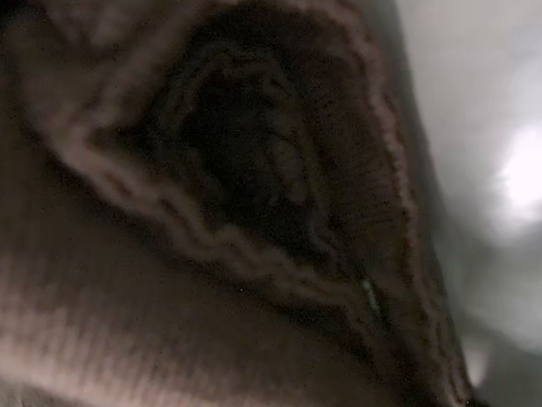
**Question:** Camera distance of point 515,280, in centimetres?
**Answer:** 6.8 cm

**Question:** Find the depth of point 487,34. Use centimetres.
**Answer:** 5.1 cm

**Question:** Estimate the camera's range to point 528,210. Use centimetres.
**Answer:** 6.0 cm

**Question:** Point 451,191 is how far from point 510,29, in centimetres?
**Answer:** 2.6 cm

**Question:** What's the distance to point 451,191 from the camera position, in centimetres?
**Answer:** 6.9 cm

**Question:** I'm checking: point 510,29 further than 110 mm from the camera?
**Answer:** No

